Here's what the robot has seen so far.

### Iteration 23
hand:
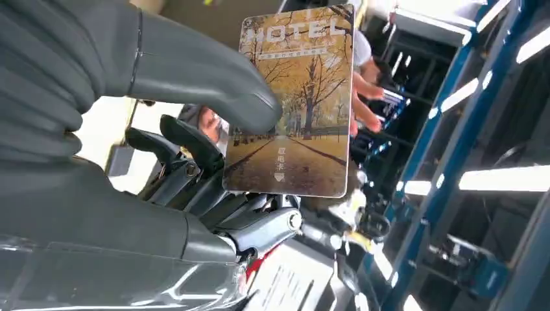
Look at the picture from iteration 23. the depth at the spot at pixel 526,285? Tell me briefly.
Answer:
Roughly 1.73 m from the viewpoint.
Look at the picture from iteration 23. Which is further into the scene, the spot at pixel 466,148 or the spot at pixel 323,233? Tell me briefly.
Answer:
The spot at pixel 466,148 is the farther one.

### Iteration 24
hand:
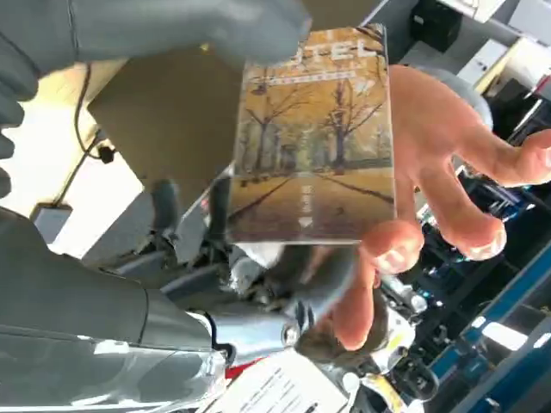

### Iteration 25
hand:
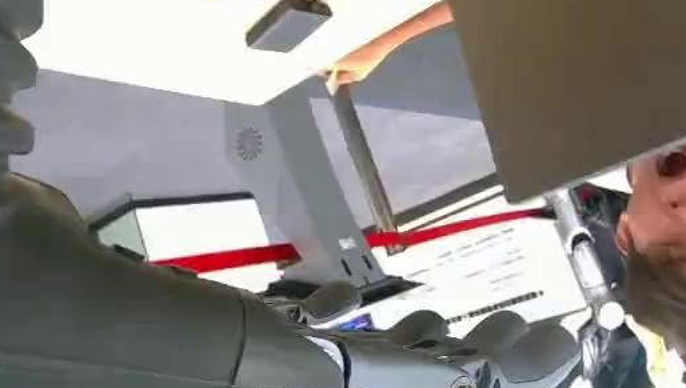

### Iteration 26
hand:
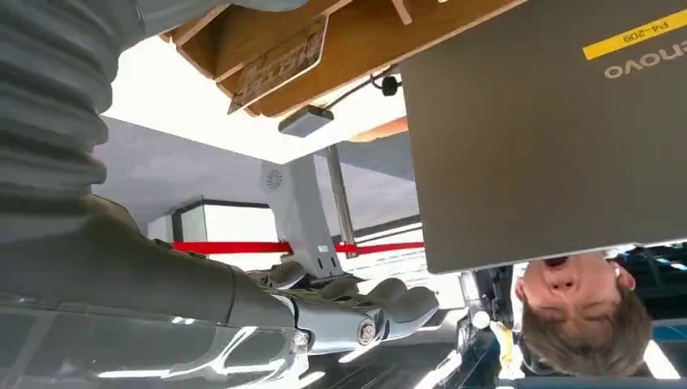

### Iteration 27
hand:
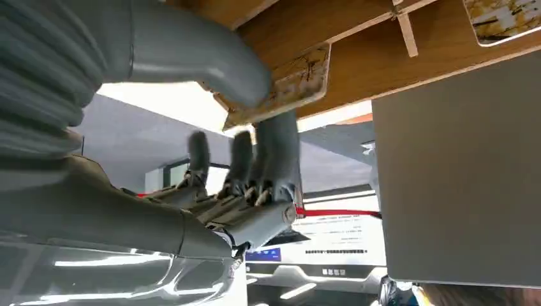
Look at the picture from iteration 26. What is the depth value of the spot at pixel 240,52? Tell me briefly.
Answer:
About 0.18 m from the camera.
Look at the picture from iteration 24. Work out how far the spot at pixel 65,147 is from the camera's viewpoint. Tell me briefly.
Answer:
I'd estimate 0.48 m.
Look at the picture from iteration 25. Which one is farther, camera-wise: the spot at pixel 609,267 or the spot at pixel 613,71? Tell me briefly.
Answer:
The spot at pixel 609,267 lies farther out.
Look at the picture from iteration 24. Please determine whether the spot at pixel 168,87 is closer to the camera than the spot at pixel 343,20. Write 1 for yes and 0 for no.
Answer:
0
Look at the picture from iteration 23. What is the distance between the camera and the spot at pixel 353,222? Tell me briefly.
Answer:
Somewhere near 2.02 m.
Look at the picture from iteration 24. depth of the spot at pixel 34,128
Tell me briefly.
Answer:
0.44 m or so.
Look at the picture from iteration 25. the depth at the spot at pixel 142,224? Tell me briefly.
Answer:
It's about 3.26 m away.
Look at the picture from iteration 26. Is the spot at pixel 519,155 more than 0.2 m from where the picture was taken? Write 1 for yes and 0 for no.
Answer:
1
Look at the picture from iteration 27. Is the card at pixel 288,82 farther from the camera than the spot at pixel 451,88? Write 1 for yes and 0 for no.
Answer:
0
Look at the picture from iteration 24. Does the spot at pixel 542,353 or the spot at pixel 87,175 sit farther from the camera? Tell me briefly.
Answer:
The spot at pixel 542,353 sits farther back.
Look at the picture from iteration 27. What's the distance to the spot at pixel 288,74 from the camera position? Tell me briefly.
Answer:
It's roughly 0.13 m from the lens.
